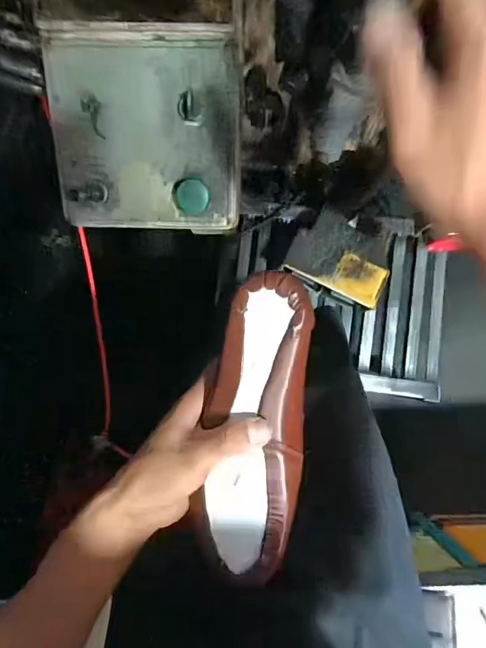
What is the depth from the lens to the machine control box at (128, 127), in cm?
55.6
